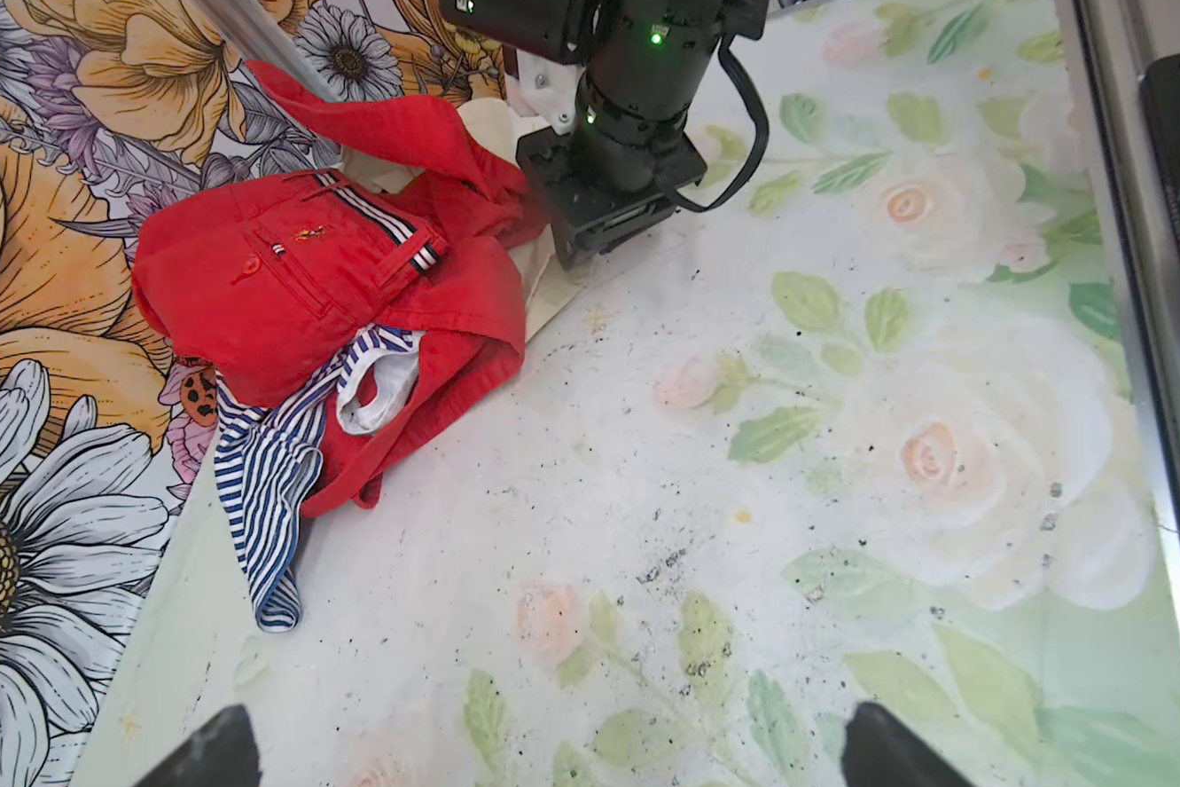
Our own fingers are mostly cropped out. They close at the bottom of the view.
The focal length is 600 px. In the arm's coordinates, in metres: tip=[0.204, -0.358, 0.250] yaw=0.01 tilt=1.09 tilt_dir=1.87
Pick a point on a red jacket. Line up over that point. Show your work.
Red jacket: at (315, 287)
Spot straight below the gripper: (796, 776)
Offset right in the picture ≈ -0.252 m
Offset up in the picture ≈ 0.287 m
Picture right, in the arm's axes = (cos(yaw), sin(yaw)) = (cos(0.01), sin(0.01)) = (1.000, 0.010)
Picture up, in the arm's axes = (-sin(yaw), cos(yaw)) = (-0.010, 1.000)
Move = offset right × picture right + offset up × picture up = -0.252 × (1.000, 0.010) + 0.287 × (-0.010, 1.000) = (-0.255, 0.284) m
New position = tip + move = (0.204, -0.358) + (-0.255, 0.284) = (-0.051, -0.074) m
Distance to move = √((-0.255)² + 0.284²) = 0.382 m
Lined up before moving (within 0.02 m)? 0.382 ≥ 0.02, so no
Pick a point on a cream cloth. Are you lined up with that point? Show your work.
Cream cloth: at (550, 295)
Spot straight below the gripper: (796, 776)
Offset right in the picture ≈ -0.116 m
Offset up in the picture ≈ 0.300 m
Picture right, in the arm's axes = (cos(yaw), sin(yaw)) = (cos(0.01), sin(0.01)) = (1.000, 0.010)
Picture up, in the arm's axes = (-sin(yaw), cos(yaw)) = (-0.010, 1.000)
Move = offset right × picture right + offset up × picture up = -0.116 × (1.000, 0.010) + 0.300 × (-0.010, 1.000) = (-0.119, 0.299) m
New position = tip + move = (0.204, -0.358) + (-0.119, 0.299) = (0.085, -0.059) m
Distance to move = √((-0.119)² + 0.299²) = 0.322 m
Lined up (within 0.02 m)? 0.322 ≥ 0.02, so no
